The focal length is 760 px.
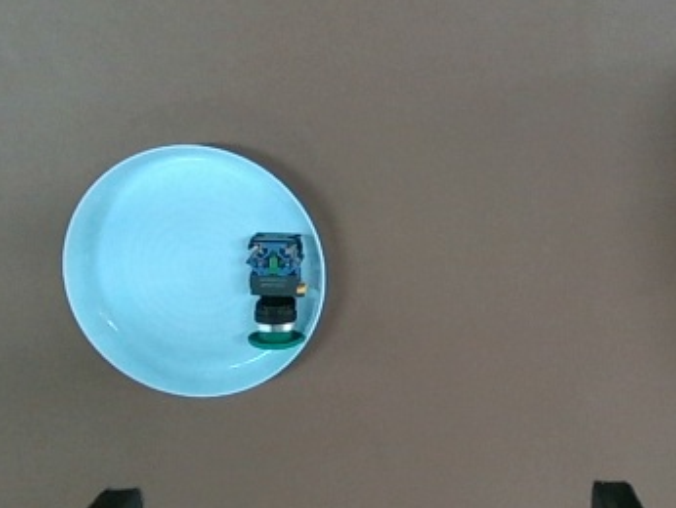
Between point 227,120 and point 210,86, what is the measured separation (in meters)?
0.026

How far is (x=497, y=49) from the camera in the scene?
0.502 meters

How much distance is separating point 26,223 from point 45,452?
18.0 cm

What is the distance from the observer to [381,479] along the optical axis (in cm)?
59.3

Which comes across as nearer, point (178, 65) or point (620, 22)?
point (620, 22)

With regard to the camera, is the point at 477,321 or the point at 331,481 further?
the point at 331,481

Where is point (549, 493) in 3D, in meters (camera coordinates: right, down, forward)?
(0.164, 0.185, 0.581)

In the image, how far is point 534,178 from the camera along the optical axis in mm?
521

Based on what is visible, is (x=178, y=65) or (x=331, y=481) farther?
(x=331, y=481)

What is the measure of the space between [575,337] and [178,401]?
0.989ft

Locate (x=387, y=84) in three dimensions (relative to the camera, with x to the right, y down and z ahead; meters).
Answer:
(0.035, -0.117, 0.517)

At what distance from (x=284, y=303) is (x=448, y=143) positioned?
0.160 metres

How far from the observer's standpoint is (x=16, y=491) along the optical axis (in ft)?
2.063

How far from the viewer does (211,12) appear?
1.701 ft

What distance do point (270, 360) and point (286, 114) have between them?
178 mm

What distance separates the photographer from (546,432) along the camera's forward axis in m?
0.568

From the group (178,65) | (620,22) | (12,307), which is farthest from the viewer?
(12,307)

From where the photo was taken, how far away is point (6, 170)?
0.563 metres

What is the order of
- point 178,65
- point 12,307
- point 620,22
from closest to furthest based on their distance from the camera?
point 620,22
point 178,65
point 12,307

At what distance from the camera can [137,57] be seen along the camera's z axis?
53.2cm

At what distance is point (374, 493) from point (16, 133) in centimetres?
37.3

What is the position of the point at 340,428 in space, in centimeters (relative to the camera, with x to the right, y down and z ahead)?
(0.4, 13.2, 58.6)

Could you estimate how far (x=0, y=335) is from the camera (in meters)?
0.596
